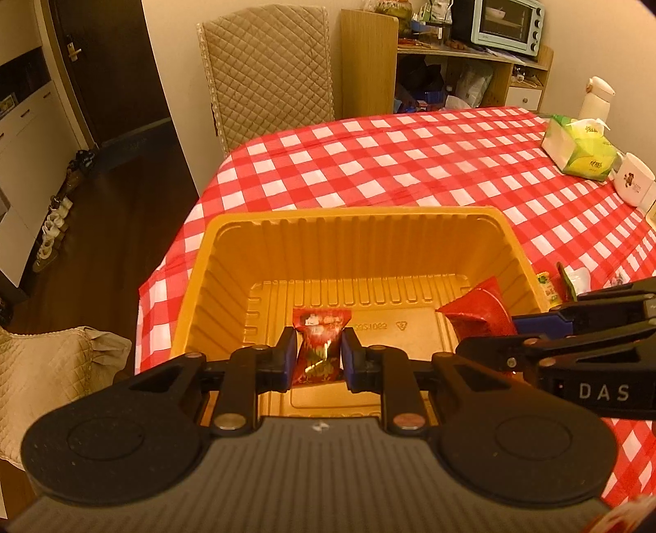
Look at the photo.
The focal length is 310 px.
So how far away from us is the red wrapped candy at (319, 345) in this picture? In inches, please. It's about 5.5 in away.
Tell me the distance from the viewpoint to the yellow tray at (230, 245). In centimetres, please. Somewhere near 25.9 cm.
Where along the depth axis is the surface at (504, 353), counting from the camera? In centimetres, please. The depth is 12.3 cm.
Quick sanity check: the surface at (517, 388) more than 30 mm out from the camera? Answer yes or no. Yes
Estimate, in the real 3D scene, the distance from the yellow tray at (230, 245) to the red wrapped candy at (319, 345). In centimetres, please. That's roughly 15.1 cm.
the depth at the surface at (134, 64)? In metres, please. Estimated at 1.828 m.
